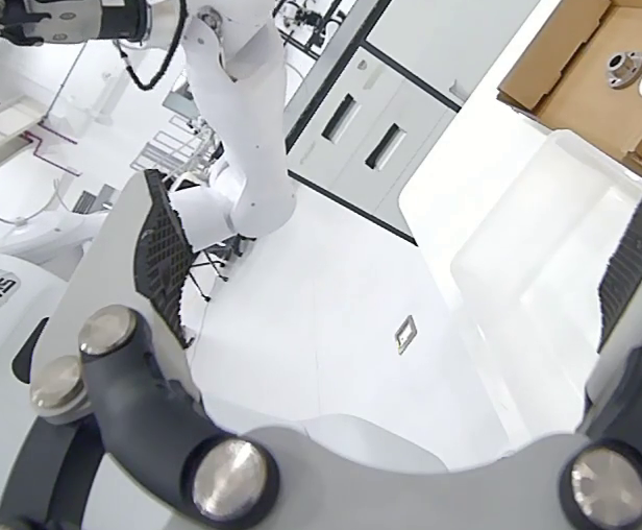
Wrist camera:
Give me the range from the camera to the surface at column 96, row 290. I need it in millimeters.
The camera is 98 millimeters from the surface at column 96, row 290.
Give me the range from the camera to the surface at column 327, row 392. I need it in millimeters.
The camera is 2744 millimeters from the surface at column 327, row 392.
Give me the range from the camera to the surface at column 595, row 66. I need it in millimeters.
The camera is 596 millimeters from the surface at column 595, row 66.
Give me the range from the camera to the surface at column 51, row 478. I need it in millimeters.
The camera is 85 millimeters from the surface at column 51, row 478.
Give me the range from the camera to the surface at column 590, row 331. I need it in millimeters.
The camera is 464 millimeters from the surface at column 590, row 331.
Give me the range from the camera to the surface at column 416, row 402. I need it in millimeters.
The camera is 1992 millimeters from the surface at column 416, row 402.
